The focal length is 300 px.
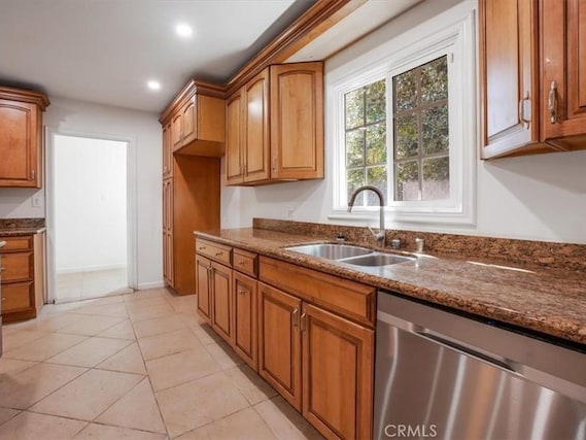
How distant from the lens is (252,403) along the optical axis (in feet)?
5.94

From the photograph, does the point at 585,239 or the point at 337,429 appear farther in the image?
the point at 337,429

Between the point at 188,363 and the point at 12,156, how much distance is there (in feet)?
9.80

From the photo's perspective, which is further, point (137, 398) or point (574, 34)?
point (137, 398)

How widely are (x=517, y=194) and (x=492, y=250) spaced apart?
0.28 metres

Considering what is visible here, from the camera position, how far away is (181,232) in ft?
12.9

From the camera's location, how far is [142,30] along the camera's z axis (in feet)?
7.72

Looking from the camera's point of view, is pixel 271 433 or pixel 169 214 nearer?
pixel 271 433

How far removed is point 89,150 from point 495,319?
6.48m

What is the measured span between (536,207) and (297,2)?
1.89 meters

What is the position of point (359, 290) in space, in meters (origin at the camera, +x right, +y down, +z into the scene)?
(0.27, 0.28, 1.18)

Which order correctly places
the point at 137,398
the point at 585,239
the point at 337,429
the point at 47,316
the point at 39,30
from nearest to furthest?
the point at 585,239, the point at 337,429, the point at 137,398, the point at 39,30, the point at 47,316

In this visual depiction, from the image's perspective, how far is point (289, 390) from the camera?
1639mm

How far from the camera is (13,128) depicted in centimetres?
332

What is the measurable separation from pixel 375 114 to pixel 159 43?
1874 mm

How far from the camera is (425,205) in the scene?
1.77 meters

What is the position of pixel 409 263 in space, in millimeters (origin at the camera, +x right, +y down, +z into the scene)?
(539, 199, 1363)

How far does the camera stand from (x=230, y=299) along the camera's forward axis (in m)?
2.28

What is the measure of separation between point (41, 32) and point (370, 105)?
2.57m

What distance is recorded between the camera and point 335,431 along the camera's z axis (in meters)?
1.35

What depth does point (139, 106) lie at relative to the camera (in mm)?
4071

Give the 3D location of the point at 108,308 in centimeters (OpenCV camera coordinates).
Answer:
(-212, 102, 356)

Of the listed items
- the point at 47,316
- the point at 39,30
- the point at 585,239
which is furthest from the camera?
the point at 47,316
